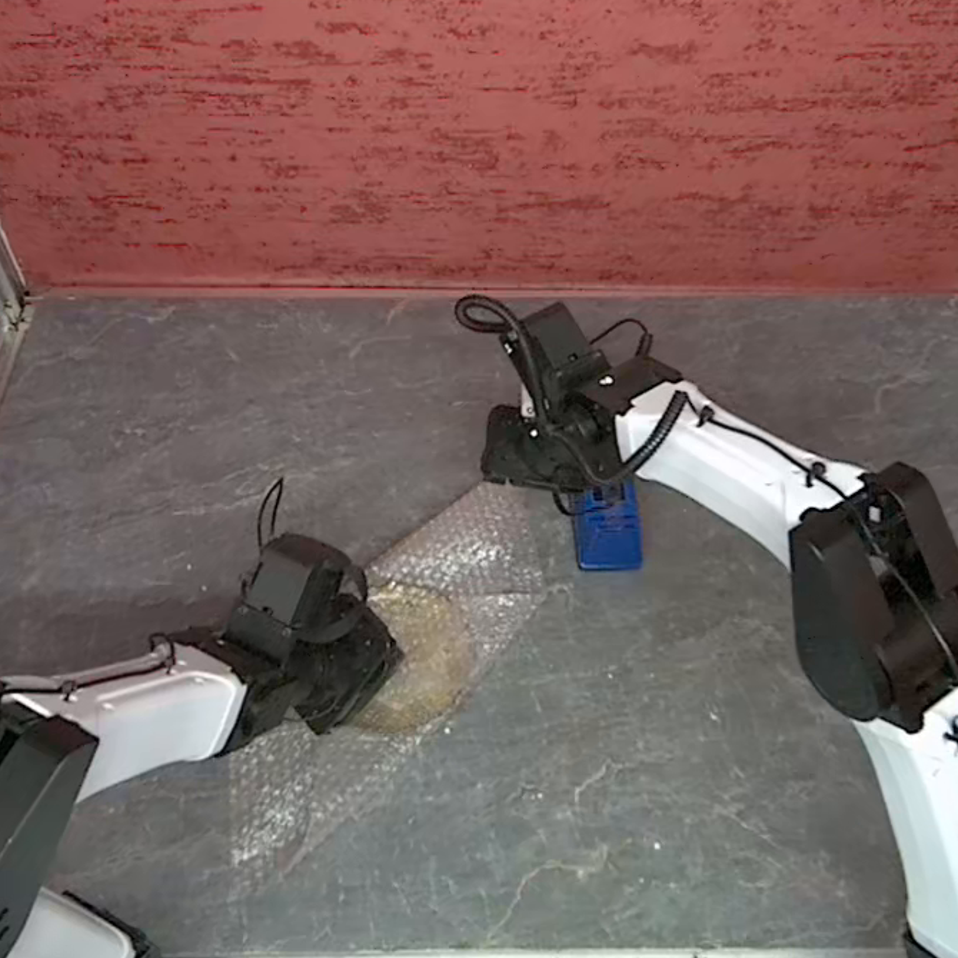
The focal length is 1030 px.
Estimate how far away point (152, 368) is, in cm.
117.4
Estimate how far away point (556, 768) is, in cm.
88.3
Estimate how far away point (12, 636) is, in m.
0.961
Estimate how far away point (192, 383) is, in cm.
115.0
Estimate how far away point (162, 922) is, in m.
0.809
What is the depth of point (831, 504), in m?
0.599
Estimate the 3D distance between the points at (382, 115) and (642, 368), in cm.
45.4
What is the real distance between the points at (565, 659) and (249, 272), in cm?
60.2
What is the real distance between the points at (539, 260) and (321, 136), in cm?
30.3
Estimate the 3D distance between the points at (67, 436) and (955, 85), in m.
0.989
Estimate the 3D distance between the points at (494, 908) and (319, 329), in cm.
64.6
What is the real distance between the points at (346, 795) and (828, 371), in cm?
70.2
